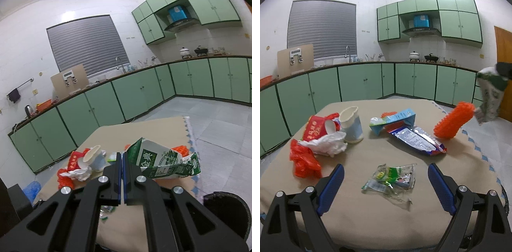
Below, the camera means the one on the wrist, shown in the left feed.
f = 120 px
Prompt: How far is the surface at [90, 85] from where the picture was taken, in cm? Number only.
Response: 164.6

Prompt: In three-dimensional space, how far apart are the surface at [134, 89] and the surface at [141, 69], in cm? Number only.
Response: 38.1

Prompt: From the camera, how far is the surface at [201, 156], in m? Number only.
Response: 0.848

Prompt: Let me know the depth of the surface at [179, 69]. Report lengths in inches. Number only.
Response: 77.5

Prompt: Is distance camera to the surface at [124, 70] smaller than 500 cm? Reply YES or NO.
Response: YES.

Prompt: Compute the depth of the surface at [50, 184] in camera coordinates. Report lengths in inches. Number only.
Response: 15.2

